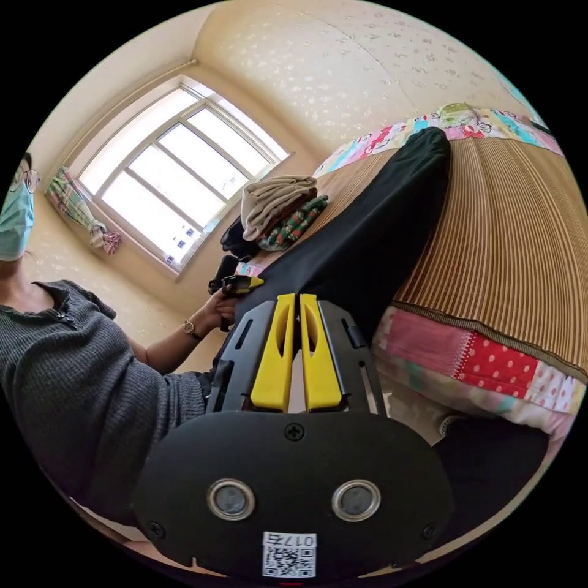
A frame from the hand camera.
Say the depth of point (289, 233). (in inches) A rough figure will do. It's about 23 inches away.
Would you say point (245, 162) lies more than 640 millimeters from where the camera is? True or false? true
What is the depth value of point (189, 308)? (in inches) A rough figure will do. Somewhere near 56 inches.
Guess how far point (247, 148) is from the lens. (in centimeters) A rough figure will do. I'd say 140 centimeters.
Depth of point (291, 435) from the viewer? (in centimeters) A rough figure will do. Estimated at 5 centimeters.
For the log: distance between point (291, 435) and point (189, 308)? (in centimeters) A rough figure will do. Just about 170 centimeters.
